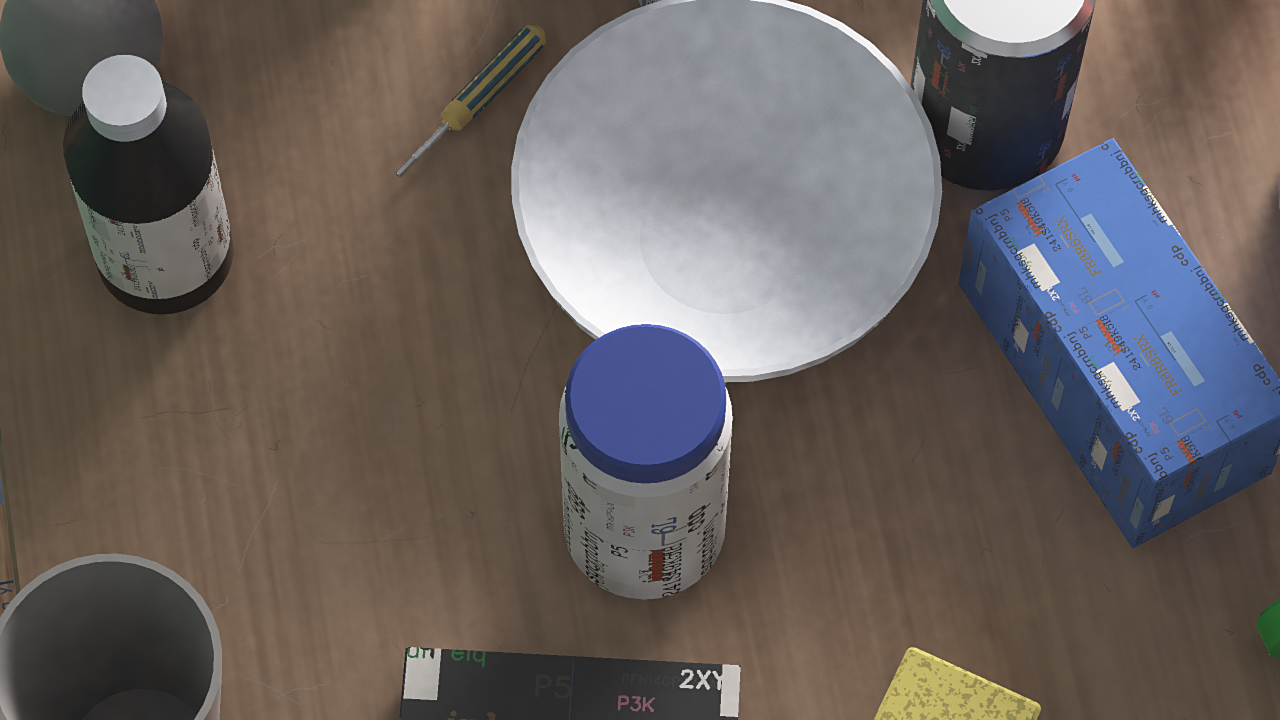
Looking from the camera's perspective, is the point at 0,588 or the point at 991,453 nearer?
the point at 991,453

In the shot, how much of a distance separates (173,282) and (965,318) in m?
0.319

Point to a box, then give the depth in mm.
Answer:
(1123,342), 1422 mm

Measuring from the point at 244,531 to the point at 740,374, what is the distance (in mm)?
207

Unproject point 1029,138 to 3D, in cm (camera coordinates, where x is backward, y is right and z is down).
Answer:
(-148.3, 15.6, -8.9)

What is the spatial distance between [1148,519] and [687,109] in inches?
10.19

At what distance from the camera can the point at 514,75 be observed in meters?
1.540

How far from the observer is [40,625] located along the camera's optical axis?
1.357 metres

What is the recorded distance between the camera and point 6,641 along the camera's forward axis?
1337 millimetres

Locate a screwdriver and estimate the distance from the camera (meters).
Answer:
(485, 86), 1.532 meters

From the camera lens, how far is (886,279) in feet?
4.846

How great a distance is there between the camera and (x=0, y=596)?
2426mm

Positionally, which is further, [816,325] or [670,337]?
[816,325]

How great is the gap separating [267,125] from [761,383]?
0.770 feet

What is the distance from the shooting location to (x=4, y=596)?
7.961ft

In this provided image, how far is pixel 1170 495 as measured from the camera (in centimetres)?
142.3

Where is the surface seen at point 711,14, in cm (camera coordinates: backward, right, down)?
(-150.5, 2.9, -14.0)

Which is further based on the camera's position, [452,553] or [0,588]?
[0,588]

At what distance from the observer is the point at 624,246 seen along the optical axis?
150.9 cm
